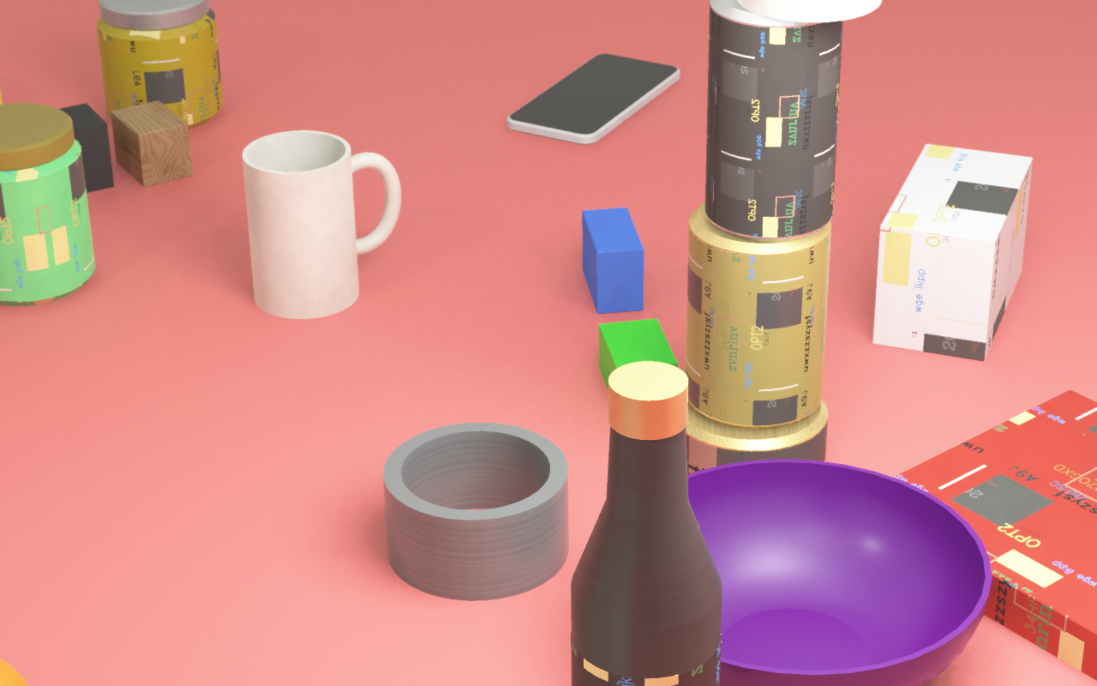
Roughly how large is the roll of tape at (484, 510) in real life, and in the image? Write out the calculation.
Actual size ≈ 9.2 cm
Opposite edges: (384, 513), (567, 509)
Size in the image = √((567 − 384)² + (513 − 509)²) = 183 px
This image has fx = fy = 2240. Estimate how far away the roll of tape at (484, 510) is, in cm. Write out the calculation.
Depth = focal length × actual size / size in the image = 2240 × 9.2 / 183 = 112.6 cm
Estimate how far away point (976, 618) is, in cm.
100.5
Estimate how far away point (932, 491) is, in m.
1.153
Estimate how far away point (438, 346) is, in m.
1.353
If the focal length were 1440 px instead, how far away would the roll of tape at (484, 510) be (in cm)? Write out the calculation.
Depth = focal length × actual size / size in the image = 1440 × 9.2 / 183 = 72.4 cm
